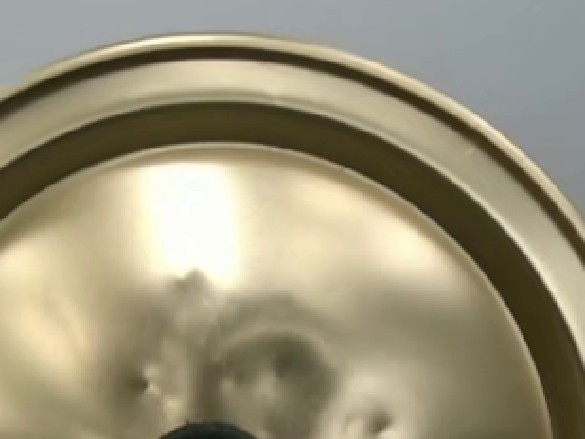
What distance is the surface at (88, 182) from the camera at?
The surface at (88, 182) sits about 17 cm away.
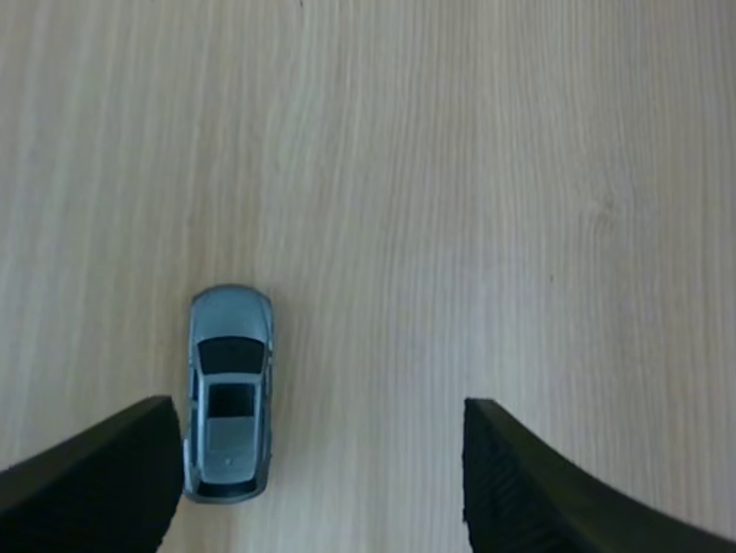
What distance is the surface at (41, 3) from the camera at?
The surface at (41, 3) sits about 19 cm away.
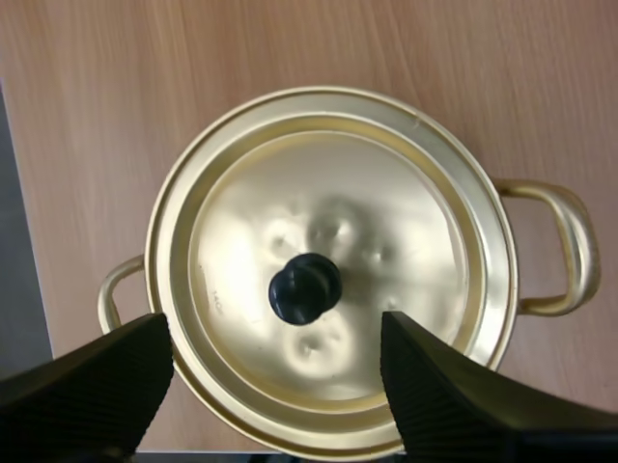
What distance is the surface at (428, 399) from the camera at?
The surface at (428, 399) sits about 8 cm away.
